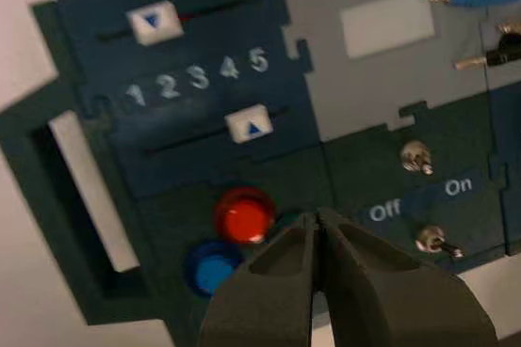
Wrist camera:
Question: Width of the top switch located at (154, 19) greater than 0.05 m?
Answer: nope

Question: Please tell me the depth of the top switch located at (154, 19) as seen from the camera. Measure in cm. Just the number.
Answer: 17.1

